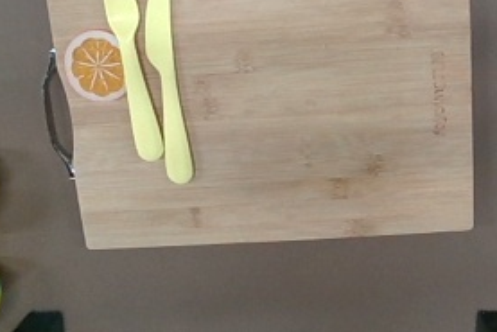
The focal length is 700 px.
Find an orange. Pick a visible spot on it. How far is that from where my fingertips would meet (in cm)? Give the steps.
Where the fingertips would meet: at (272, 326), depth ≈ 16.4 cm
Orange: at (92, 63), depth ≈ 55.1 cm
Ahead = object depth - fingertip depth = 55.1 - 16.4 = 38.7 cm
Right of the fingertips ≈ -16.7 cm
Down from the fingertips ≈ -6.2 cm
Straight-line distance = √(ahead² + right² + down²) = √(38.7² + (-16.7)² + (-6.2)²) = 42.6 cm
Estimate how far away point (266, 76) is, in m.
0.554
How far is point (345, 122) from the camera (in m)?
0.561
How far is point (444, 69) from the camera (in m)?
0.549
